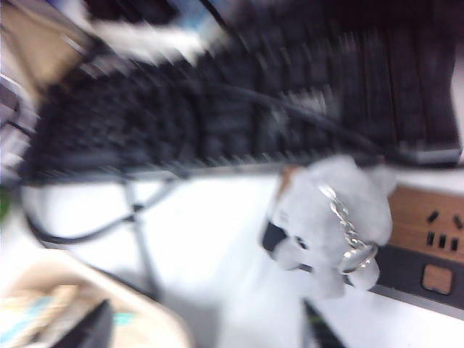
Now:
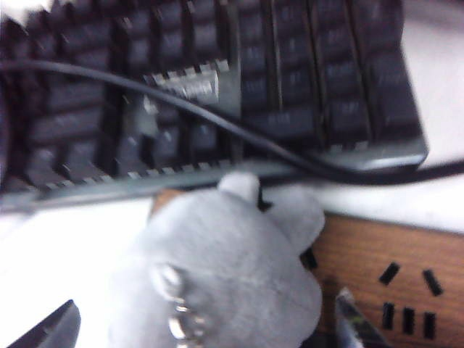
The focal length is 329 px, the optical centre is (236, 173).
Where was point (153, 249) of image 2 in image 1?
[315, 181]
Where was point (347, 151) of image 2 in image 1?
[410, 145]
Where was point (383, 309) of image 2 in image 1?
[428, 235]
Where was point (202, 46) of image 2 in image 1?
[316, 76]
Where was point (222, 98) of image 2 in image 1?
[326, 110]
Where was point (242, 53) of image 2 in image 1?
[343, 82]
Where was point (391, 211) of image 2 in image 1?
[438, 187]
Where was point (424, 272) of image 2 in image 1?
[454, 215]
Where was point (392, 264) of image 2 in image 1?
[435, 211]
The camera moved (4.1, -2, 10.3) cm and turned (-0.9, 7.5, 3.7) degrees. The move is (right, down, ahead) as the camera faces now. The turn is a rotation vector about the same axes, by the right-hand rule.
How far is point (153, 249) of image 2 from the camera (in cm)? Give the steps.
Same point in image 1: (315, 181)
Lens distortion: small
Without the rotation = (315, 181) rotated by (0.9, -7.5, -3.7) degrees = (271, 172)
Disparity in x = 271 - 153 = 118 px
Pixels from centre = 271 - 236 = 35 px
Depth = (focal length × move right - pixels from centre × move ahead) / disparity = (329 × 4.1 - 35 × 10.3) / 118 = (1348.9 - 360.5) / 118 = 988.4 / 118 = 8.4 cm
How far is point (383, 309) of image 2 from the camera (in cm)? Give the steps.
Same point in image 1: (428, 235)
Lens distortion: small
Without the rotation = (428, 235) rotated by (0.9, -7.5, -3.7) degrees = (377, 216)
Disparity in y = 216 - 309 = -93 px
Pixels from centre = 216 - 173 = 43 px
Depth = (focal length × move down - pixels from centre × move ahead) / disparity = (329 × (-2) - 43 × 10.3) / (-93) = (-658 - 442.9) / (-93) = -1100.9 / (-93) = 11.8 cm
